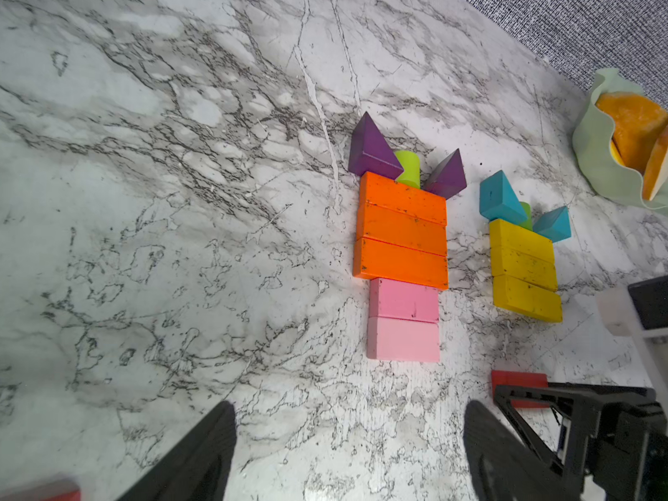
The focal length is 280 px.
(1) How far do the fingertips need to slide left or right to match up with the lime stub at (408, 167)? In cm, please. A rough figure will do. Say it as you would aloud.
Solution: right six centimetres
(2) How far ahead of the fingertips is the lime stub at (408, 167), measured along the gripper's pointing direction? In cm, please. A rough figure will do. Say it as you would aloud.
Solution: twenty centimetres
